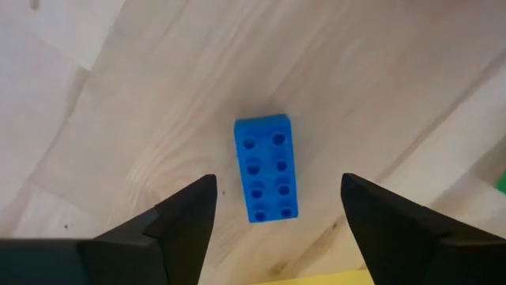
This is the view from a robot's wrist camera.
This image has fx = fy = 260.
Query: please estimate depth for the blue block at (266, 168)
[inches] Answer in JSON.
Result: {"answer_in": 5.7}
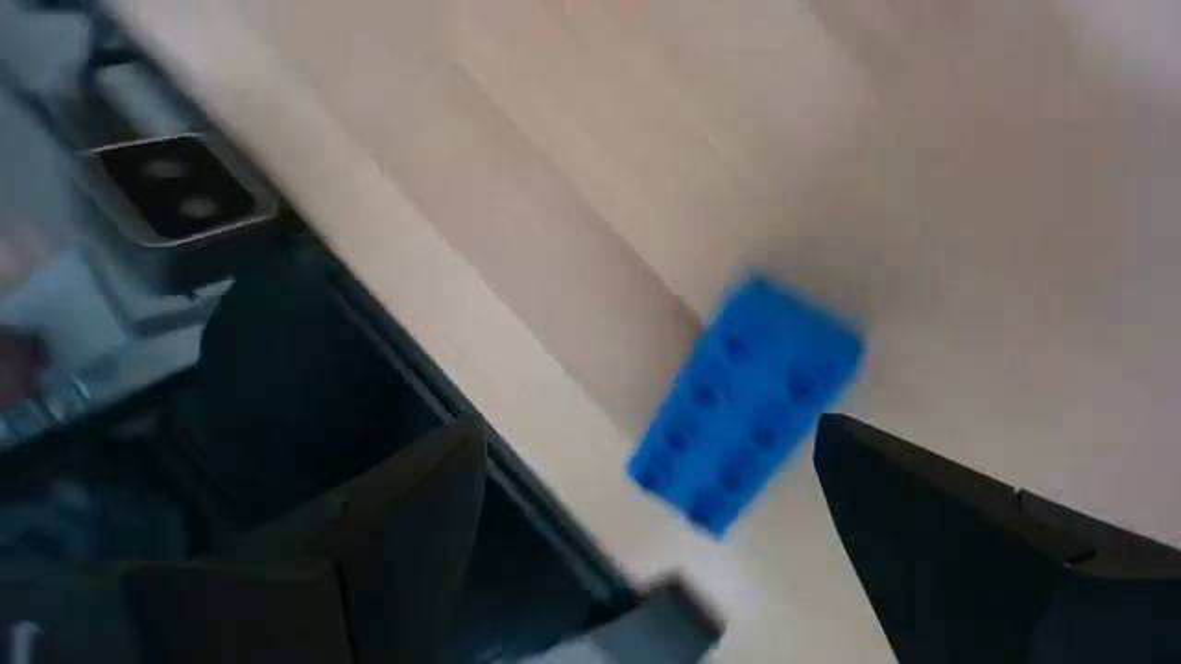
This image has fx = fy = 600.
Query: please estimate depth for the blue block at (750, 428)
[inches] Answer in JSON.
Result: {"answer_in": 5.8}
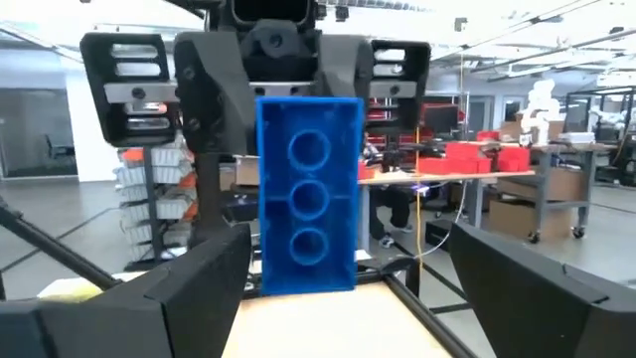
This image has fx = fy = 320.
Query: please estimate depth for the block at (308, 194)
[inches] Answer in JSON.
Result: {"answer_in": 4.3}
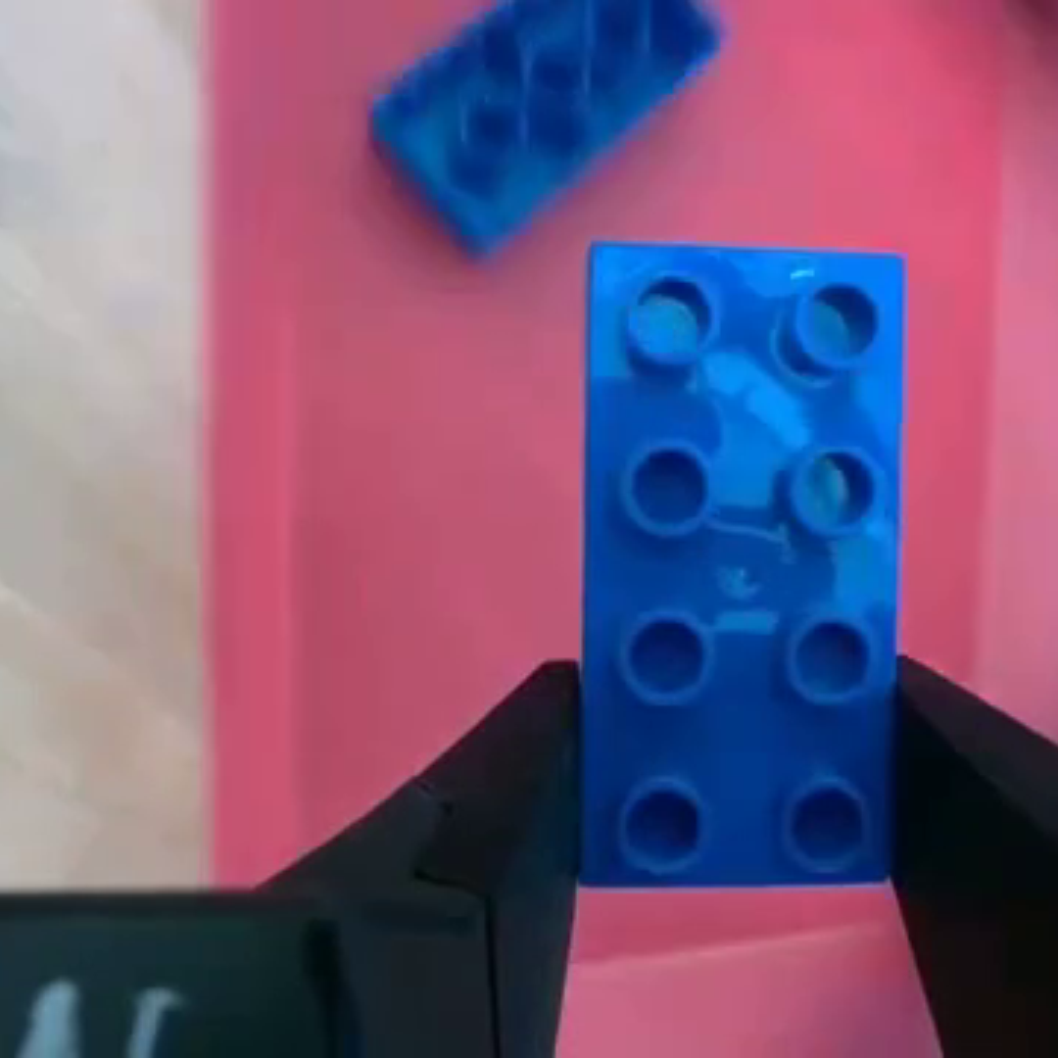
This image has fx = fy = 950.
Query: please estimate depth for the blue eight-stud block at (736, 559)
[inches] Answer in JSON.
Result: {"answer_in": 3.6}
